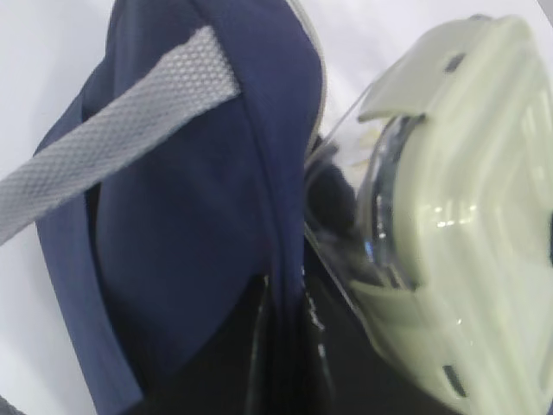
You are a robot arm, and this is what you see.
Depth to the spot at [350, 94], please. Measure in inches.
About 17.5 inches from the camera.
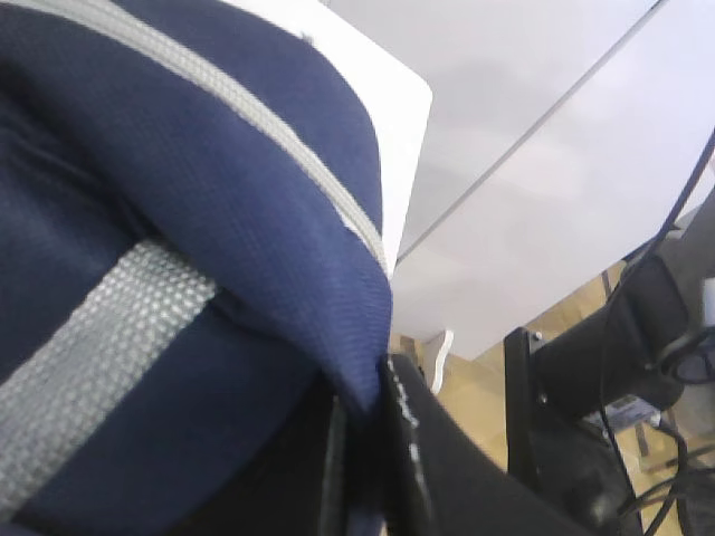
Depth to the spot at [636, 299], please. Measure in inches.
About 18.0 inches from the camera.
